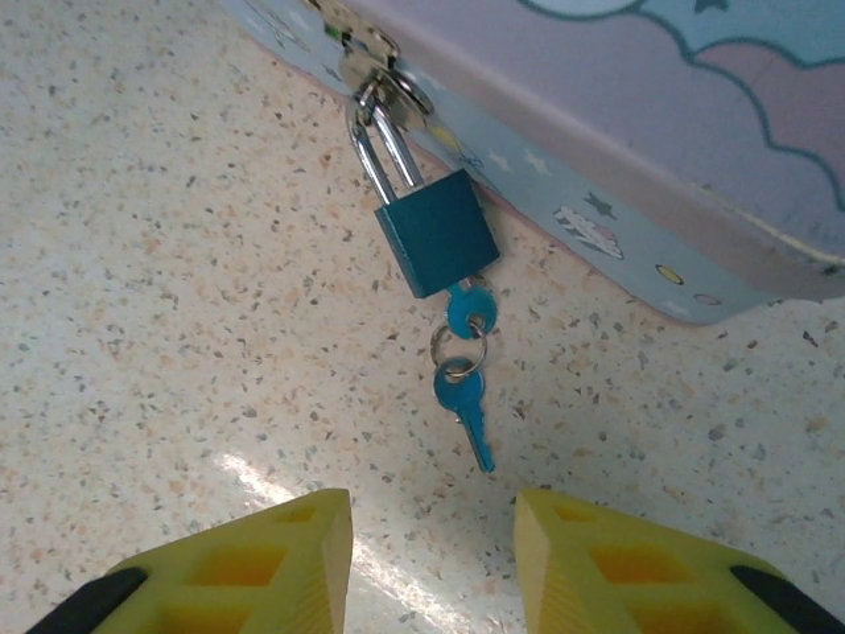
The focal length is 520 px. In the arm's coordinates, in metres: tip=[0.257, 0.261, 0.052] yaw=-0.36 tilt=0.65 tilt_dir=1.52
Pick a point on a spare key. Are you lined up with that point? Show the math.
Spare key: pixel (466, 403)
Going straight down, the gripper lands at: (468, 480)
Offset right in the image ~ 0.001 m
Offset up in the image ~ 0.021 m
Image right, in the arm's axes = (cos(yaw), sin(yaw)) = (cos(-0.36), sin(-0.36)) = (0.936, -0.352)
Image up, in the arm's axes = (-sin(yaw), cos(yaw)) = (0.352, 0.936)
Move = offset right * image right + offset up * image up = 0.001 * (0.936, -0.352) + 0.021 * (0.352, 0.936) = (0.008, 0.019) m
Goal = tip + move = (0.257, 0.261) + (0.008, 0.019) = (0.265, 0.280) m
Length of the move = sqrt(0.008**2 + 0.019**2) = 0.021 m
Lined up (within 0.02 m)? 0.021 >= 0.02, so no
